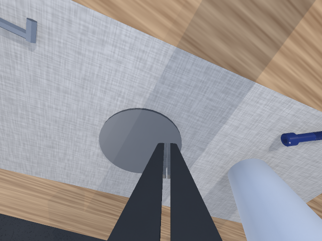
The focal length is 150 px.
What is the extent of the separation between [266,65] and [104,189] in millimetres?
269

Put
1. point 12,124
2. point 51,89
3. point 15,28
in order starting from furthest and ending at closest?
point 12,124 > point 51,89 > point 15,28

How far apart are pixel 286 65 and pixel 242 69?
0.136 feet

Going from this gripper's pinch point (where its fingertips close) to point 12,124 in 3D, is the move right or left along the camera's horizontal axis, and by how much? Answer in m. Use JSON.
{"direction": "left", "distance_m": 0.181}

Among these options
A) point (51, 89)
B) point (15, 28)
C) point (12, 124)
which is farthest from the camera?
point (12, 124)

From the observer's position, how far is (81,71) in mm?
146

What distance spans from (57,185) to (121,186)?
102 mm

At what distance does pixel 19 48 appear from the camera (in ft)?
0.446

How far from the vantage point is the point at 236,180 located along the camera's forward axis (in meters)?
0.195

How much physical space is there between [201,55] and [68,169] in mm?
230

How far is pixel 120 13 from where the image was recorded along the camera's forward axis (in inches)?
4.88

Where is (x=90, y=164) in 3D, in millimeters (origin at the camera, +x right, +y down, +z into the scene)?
(-99, 63, 214)

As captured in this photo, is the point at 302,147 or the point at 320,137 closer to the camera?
the point at 320,137

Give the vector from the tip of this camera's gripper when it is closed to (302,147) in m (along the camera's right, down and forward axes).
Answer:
(0.177, 0.011, 0.045)

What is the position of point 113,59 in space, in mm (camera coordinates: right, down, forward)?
(-44, -56, 141)

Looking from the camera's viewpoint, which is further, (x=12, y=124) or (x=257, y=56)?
(x=12, y=124)

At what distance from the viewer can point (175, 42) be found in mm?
135

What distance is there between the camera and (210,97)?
6.28 inches

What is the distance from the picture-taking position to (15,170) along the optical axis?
22.0cm

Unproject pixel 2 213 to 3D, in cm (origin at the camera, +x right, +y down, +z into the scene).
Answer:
(-29.7, 17.4, 28.5)

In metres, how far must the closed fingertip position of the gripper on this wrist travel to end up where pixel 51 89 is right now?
0.131

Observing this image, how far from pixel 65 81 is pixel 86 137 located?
0.071 m

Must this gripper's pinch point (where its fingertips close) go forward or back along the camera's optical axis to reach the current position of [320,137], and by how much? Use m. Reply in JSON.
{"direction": "forward", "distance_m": 0.020}

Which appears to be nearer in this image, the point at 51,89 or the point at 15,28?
the point at 15,28

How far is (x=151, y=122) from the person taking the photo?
17.1cm

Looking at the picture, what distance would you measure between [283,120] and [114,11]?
0.205m

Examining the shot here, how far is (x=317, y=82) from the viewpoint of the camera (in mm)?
153
